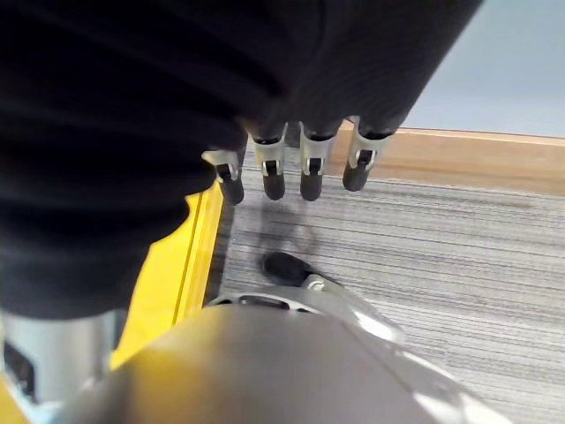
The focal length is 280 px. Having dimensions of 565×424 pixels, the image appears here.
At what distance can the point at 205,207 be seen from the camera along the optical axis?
0.443 m

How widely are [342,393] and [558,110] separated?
482mm

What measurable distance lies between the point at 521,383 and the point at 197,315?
70.8 centimetres

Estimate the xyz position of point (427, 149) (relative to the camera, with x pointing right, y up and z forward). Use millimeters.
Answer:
(273, 130, 482)

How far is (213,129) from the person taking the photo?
0.065 m

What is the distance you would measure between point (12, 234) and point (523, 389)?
2.535ft

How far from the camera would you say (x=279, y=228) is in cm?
63.0

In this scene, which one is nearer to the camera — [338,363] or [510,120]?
[338,363]

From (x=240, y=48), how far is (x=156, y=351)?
0.255 feet

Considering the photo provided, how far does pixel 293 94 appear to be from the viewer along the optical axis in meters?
0.082

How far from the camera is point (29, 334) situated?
0.074m

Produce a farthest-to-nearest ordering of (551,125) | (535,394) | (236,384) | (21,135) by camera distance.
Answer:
(535,394), (551,125), (236,384), (21,135)

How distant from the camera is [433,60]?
71mm

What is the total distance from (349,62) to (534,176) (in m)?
0.621

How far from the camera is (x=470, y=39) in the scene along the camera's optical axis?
29.2 centimetres

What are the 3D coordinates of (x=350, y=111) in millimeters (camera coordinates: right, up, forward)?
(27, 37, 92)

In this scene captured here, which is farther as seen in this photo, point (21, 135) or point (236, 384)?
point (236, 384)

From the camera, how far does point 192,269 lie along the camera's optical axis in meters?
0.443

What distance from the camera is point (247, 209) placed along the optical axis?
2.112ft

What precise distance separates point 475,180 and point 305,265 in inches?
14.92

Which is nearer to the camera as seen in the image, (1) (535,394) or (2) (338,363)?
(2) (338,363)

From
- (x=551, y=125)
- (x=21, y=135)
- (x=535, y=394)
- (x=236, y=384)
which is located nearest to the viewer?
(x=21, y=135)

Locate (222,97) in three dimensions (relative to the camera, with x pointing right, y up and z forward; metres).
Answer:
(-0.011, 0.029, 0.063)
